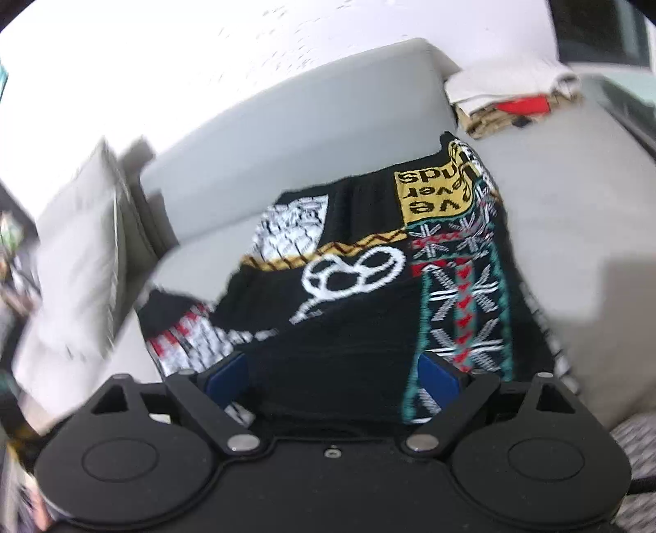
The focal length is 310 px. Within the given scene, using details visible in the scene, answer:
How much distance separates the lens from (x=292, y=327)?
1.233 feet

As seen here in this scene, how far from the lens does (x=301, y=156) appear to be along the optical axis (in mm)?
600

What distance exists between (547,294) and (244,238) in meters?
0.57

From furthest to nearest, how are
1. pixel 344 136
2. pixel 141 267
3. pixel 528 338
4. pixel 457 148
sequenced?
1. pixel 141 267
2. pixel 344 136
3. pixel 457 148
4. pixel 528 338

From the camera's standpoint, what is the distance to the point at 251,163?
2.090ft

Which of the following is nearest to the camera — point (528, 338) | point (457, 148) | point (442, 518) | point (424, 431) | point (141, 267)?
point (442, 518)

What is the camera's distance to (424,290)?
32.8 centimetres

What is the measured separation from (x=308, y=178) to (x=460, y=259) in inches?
15.78

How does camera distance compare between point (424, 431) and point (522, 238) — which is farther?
point (522, 238)

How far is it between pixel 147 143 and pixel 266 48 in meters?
0.49

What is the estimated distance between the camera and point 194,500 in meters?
0.04

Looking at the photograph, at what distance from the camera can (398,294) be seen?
1.122 feet

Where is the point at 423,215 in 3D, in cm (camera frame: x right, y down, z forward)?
(12.6, -9.7, 41.7)

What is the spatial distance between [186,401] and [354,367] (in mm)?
245

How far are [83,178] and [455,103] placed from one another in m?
1.04

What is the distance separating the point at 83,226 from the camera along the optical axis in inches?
25.89

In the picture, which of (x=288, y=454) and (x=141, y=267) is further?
(x=141, y=267)

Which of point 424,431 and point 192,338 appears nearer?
point 424,431

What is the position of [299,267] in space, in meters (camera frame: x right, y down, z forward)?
(-0.054, -0.025, 0.457)

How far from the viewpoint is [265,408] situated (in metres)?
0.30

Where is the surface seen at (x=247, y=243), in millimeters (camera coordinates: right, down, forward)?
(-182, -83, 610)

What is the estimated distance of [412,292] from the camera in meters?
0.33

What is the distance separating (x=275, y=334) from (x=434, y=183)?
13.07 inches
